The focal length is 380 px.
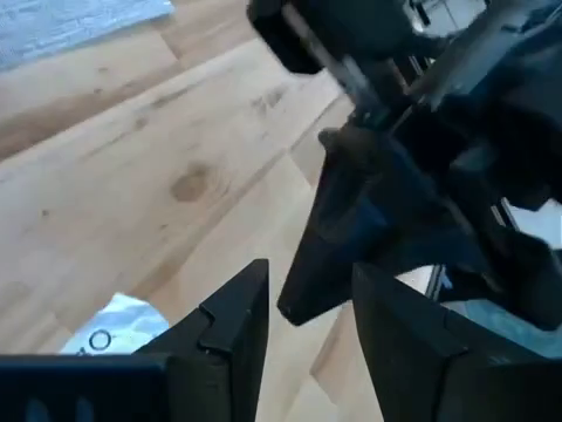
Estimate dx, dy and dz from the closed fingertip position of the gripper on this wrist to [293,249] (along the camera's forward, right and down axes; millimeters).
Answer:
(193, -1, 10)

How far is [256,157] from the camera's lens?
0.994 ft

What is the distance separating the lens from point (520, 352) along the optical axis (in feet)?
0.196

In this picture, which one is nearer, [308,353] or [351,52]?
[351,52]

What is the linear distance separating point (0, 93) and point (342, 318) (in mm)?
277

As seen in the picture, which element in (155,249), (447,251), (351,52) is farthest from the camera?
(155,249)

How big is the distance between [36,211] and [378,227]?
0.538ft

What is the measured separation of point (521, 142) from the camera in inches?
4.98

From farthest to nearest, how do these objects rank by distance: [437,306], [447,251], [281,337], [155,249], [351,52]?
[281,337]
[155,249]
[447,251]
[351,52]
[437,306]

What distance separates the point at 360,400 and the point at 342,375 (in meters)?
0.028

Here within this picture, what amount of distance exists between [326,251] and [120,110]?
0.536 ft

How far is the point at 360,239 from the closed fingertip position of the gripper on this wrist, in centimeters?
4.2

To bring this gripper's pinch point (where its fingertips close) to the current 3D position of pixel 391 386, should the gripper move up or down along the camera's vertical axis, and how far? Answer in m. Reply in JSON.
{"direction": "down", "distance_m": 0.017}

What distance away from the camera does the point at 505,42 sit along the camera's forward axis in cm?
13.2

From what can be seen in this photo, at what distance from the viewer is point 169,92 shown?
10.29 inches

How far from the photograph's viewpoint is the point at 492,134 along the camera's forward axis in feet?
0.434

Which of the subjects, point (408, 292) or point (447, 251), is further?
point (447, 251)

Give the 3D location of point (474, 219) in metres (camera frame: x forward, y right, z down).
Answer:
(0.151, 0.078, 0.004)

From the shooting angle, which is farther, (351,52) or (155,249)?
(155,249)

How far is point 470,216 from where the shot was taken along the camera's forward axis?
15.0 cm

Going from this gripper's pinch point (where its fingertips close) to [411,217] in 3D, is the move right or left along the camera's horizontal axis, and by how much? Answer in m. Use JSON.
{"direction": "right", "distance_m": 0.038}

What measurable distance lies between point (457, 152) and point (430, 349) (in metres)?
0.096

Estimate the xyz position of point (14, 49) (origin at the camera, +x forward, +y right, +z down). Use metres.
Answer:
(0.200, -0.141, -0.085)

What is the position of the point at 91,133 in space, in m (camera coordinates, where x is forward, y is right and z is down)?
(0.217, -0.108, -0.045)

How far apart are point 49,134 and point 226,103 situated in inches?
5.17

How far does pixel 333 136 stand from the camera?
16.1cm

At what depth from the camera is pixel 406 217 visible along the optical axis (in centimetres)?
14.3
